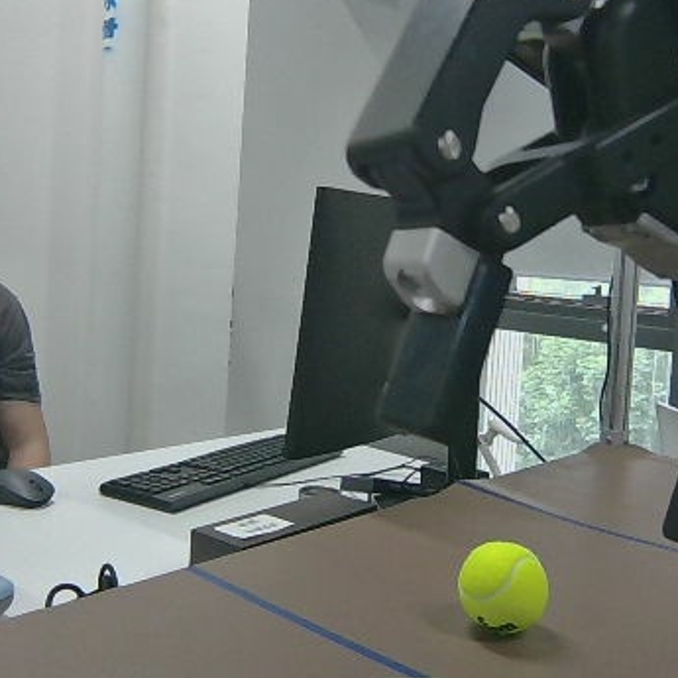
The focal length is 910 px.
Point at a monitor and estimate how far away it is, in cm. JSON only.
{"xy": [352, 323], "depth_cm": 111.2}
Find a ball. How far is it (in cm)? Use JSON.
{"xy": [506, 590], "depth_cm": 67.1}
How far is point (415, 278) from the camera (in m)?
0.178
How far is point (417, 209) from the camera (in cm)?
17.6
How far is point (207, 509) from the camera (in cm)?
127.1
